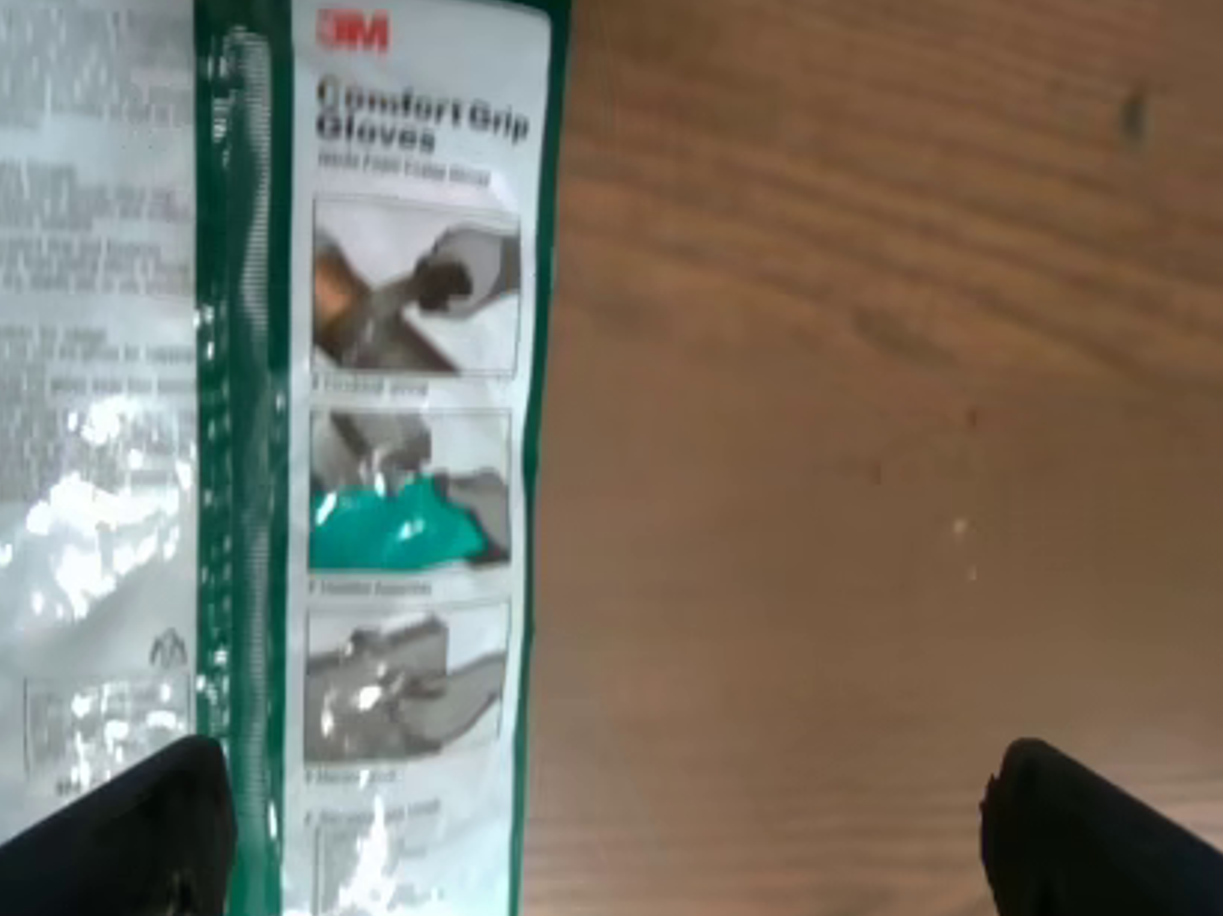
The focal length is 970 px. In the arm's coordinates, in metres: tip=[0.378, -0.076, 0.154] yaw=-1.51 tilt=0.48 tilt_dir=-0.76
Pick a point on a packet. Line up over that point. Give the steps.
Packet: at (242, 93)
Going straight down, the gripper lands at: (383, 514)
Offset right in the image ≈ -0.028 m
Offset up in the image ≈ 0.093 m
Image right, in the arm's axes = (cos(yaw), sin(yaw)) = (cos(-1.51), sin(-1.51)) = (0.061, -0.998)
Image up, in the arm's axes = (-sin(yaw), cos(yaw)) = (0.998, 0.061)
Move = offset right · image right + offset up · image up = -0.028 · (0.061, -0.998) + 0.093 · (0.998, 0.061) = (0.091, 0.034) m
Goal = tip + move = (0.378, -0.076) + (0.091, 0.034) = (0.469, -0.042) m
Length of the move = √(0.091² + 0.034²) = 0.097 m
Lined up before the move (within 0.02 m)? 0.097 ≥ 0.02, so no
